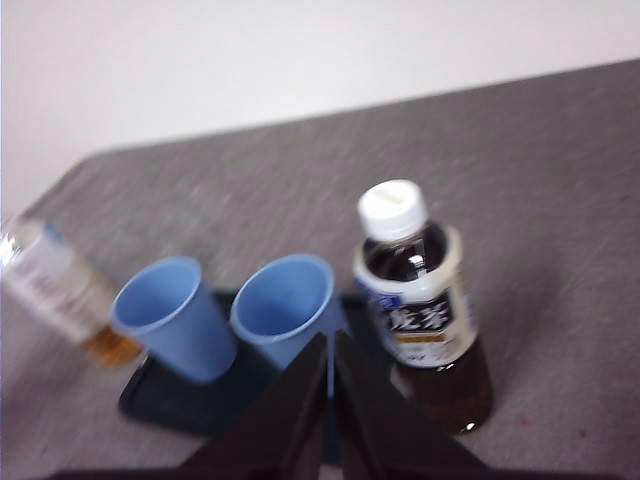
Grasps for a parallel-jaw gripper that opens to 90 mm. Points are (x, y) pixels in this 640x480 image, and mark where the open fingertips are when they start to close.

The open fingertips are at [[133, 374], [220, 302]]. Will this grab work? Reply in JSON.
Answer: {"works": false, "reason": "slips"}

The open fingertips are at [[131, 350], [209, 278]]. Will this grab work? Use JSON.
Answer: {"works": true}

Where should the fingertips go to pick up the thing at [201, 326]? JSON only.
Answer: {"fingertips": [[129, 347], [211, 280]]}

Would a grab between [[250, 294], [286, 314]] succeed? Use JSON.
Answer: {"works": true}

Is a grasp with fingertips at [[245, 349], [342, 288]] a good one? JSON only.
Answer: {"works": true}

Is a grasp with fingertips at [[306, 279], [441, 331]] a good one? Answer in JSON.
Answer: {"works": false, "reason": "misses"}

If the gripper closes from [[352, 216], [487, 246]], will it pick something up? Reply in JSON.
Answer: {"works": true}

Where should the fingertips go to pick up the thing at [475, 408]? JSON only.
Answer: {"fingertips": [[331, 237], [484, 264]]}

